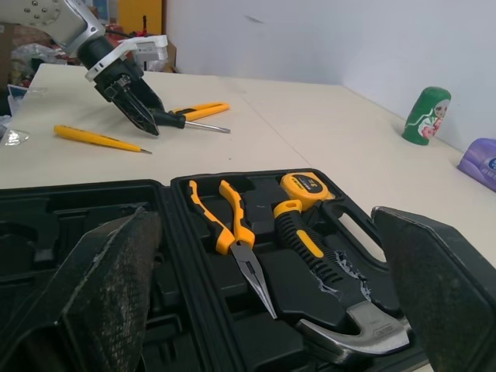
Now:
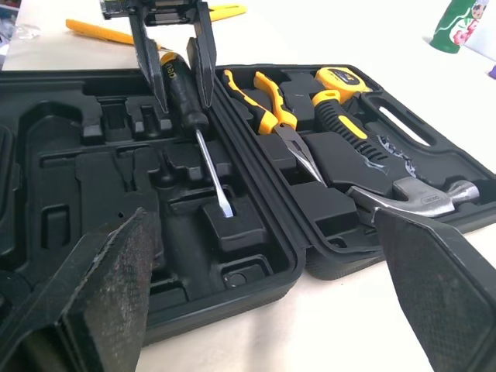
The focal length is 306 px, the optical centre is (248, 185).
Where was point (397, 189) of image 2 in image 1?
[350, 318]
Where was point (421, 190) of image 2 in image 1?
[374, 318]
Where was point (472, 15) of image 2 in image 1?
[435, 114]
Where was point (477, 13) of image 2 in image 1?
[440, 113]
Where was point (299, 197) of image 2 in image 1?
[241, 336]
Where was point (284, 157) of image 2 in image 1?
[234, 283]
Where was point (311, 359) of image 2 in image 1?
out of view
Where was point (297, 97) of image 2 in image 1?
[258, 208]
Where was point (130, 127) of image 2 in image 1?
hidden
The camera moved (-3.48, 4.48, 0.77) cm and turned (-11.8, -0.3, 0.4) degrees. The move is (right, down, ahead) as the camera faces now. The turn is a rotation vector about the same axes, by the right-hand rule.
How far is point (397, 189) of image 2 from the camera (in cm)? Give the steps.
In image 1: (350, 318)
Lens distortion: small
With the camera's turn undone = (350, 318) rotated by (11.8, 0.3, -0.4) degrees = (346, 248)
Shift in y = 248 - 189 = 59 px
Pixels from centre = 248 - 185 = 63 px
Depth = (focal length * move down - pixels from centre * move ahead) / shift = (306 * 4.48 - 63 * 0.77) / 59 = (1370.88 - 48.51) / 59 = 1322.37 / 59 = 22.4 cm
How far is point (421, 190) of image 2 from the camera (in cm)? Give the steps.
In image 1: (374, 318)
Lens distortion: small
With the camera's turn undone = (374, 318) rotated by (11.8, 0.3, -0.4) degrees = (368, 248)
Shift in y = 248 - 190 = 58 px
Pixels from centre = 248 - 185 = 63 px
Depth = (focal length * move down - pixels from centre * move ahead) / shift = (306 * 4.48 - 63 * 0.77) / 58 = (1370.88 - 48.51) / 58 = 1322.37 / 58 = 22.8 cm
